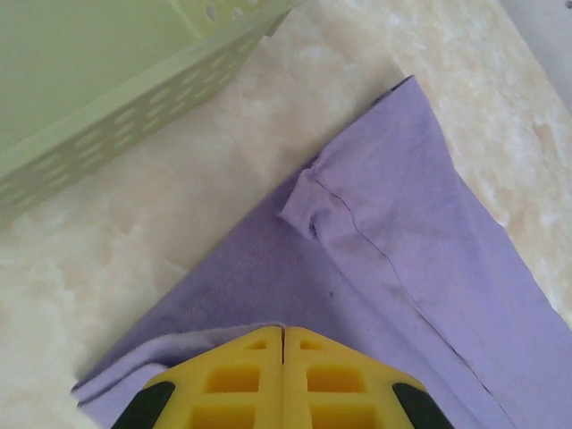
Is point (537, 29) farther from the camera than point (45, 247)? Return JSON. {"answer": true}
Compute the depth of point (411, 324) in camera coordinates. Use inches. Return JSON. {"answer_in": 9.1}
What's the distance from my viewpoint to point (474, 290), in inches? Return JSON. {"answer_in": 10.2}
